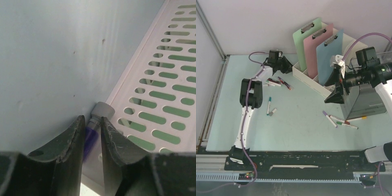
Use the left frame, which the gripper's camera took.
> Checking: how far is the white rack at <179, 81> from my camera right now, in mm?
The depth is 163 mm.
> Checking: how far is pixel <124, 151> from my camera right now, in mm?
The depth is 76 mm.
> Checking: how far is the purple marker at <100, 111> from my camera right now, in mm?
The depth is 156 mm.
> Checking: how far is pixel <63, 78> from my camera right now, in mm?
The depth is 123 mm.
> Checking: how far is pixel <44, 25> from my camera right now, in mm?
The depth is 101 mm.
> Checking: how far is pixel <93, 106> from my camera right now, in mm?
The depth is 163 mm.
